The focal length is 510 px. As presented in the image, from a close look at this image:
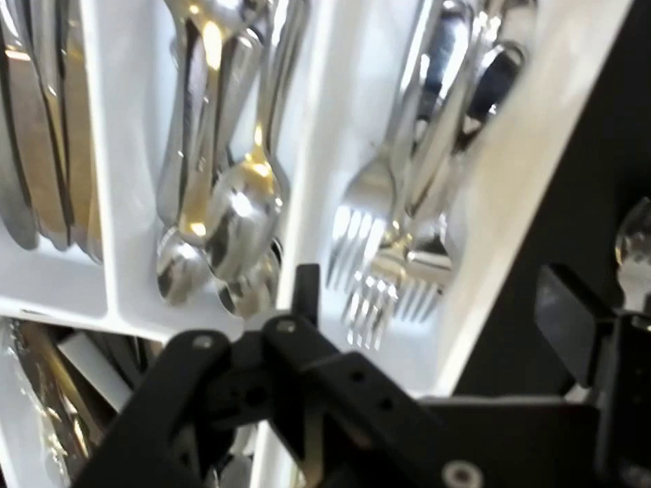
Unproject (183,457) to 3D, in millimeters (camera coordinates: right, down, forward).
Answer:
(-25, 37, 88)

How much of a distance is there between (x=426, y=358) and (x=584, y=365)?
156 mm

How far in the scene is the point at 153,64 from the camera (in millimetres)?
242

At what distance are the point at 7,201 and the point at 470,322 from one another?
261mm

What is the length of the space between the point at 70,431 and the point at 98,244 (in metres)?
0.15

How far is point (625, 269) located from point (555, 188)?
0.06 m

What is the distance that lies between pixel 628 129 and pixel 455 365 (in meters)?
0.14

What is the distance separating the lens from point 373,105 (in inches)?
9.31

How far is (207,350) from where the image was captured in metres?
0.11

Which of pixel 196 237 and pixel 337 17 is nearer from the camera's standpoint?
pixel 337 17

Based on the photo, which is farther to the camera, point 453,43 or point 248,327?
point 248,327

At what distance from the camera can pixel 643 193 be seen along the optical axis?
0.24 meters

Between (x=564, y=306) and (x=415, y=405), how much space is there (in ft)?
0.25

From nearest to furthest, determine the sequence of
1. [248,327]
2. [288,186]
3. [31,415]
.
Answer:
[288,186] → [248,327] → [31,415]

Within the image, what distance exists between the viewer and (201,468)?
103 millimetres

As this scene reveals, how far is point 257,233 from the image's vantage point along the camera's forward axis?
0.27 m

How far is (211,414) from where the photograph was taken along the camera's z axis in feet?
0.36

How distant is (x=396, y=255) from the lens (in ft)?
0.89

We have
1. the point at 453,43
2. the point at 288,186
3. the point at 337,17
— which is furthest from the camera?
the point at 288,186

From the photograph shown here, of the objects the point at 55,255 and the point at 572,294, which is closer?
the point at 572,294

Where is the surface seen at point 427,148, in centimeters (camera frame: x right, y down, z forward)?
(4.9, -4.6, 24.1)

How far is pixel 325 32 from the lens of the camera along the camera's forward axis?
19.2 cm

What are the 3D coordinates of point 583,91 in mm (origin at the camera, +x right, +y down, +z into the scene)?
(93, -55, 179)
